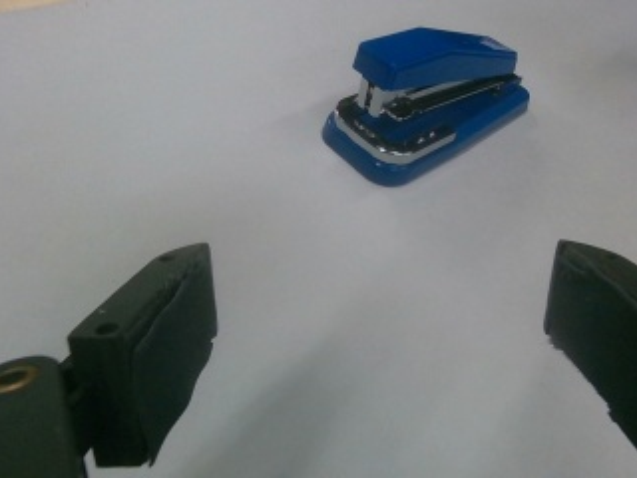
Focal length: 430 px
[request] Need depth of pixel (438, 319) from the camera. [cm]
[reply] approximately 16.7 cm
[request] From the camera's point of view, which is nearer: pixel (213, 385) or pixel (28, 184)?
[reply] pixel (213, 385)
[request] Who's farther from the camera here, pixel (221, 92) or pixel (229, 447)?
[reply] pixel (221, 92)
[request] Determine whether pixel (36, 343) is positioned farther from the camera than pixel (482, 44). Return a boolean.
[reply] false
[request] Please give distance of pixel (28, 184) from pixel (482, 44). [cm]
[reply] approximately 23.2 cm
